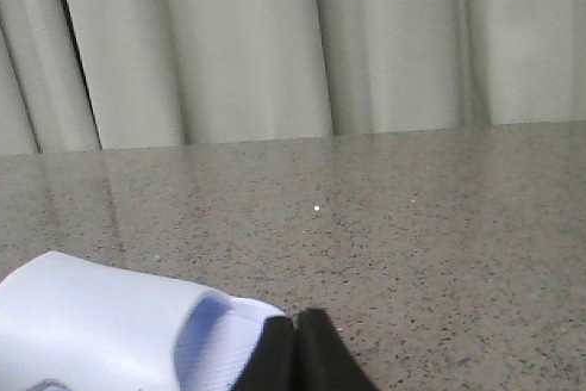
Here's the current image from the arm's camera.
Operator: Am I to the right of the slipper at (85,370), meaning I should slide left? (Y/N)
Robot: Y
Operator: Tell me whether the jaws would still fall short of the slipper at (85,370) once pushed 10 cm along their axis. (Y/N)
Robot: N
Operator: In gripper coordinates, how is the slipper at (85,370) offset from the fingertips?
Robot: left by 7.6 cm, down by 6.1 cm, forward by 7.8 cm
